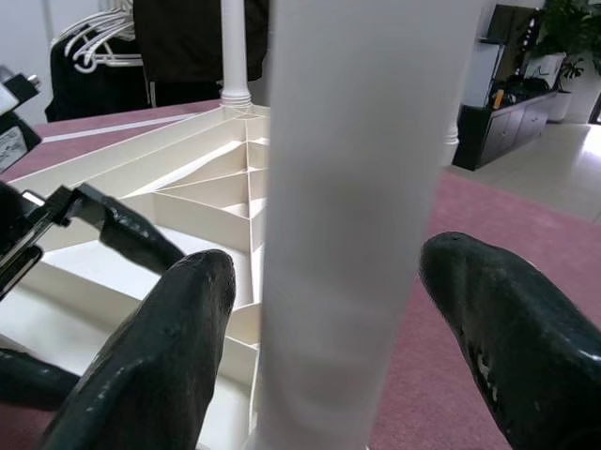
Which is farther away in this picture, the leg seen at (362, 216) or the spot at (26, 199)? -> the spot at (26, 199)
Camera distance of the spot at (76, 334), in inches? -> 9.0 in
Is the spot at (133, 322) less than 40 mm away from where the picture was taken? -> no
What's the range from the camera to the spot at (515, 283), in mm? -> 68 mm
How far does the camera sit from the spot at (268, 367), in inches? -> 3.7 in
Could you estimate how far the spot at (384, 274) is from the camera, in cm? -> 7.2 cm
